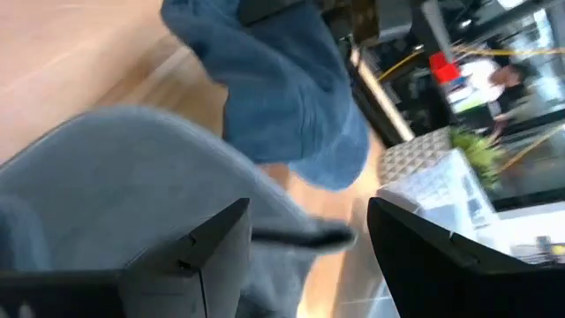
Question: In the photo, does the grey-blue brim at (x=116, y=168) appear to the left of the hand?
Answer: Yes.

